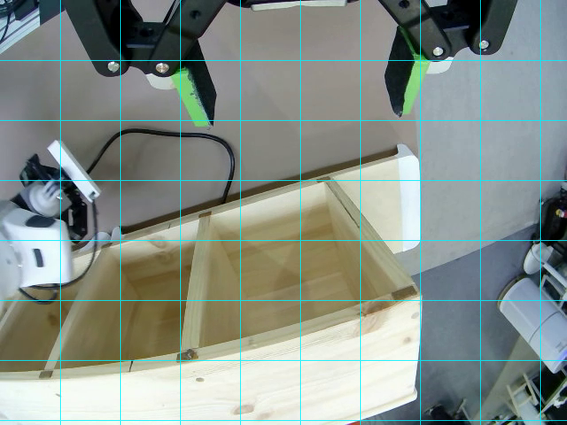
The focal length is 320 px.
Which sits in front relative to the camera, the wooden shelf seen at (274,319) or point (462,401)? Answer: The wooden shelf seen at (274,319).
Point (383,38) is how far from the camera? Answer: 44.9 centimeters.
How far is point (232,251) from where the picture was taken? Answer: 51.3 centimeters.
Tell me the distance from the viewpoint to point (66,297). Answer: 50.9 centimeters.
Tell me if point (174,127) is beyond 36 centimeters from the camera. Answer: Yes.
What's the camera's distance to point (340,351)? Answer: 25.6 centimeters.
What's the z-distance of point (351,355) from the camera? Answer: 26.1 centimeters.
